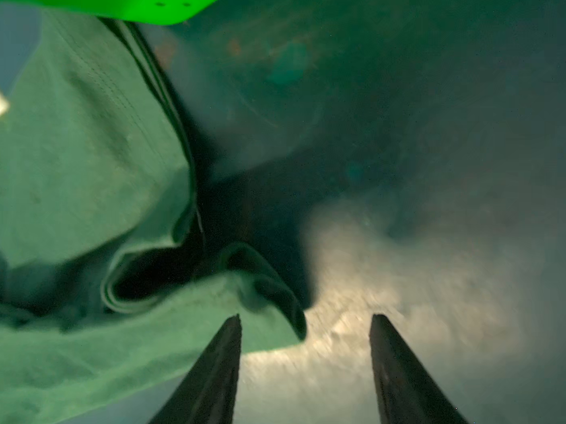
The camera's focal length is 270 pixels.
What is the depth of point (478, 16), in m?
0.10
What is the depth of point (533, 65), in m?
0.10
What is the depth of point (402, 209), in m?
0.12
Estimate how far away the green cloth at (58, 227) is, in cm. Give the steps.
True span ≈ 19.5 cm
Endpoints: (13, 91), (116, 399)
Apparent span = √((116 − 13)² + (399 − 91)²) = 325 px
Depth = focal length × true span ÷ apparent span = 270 × 19.5 ÷ 325 = 16.2 cm
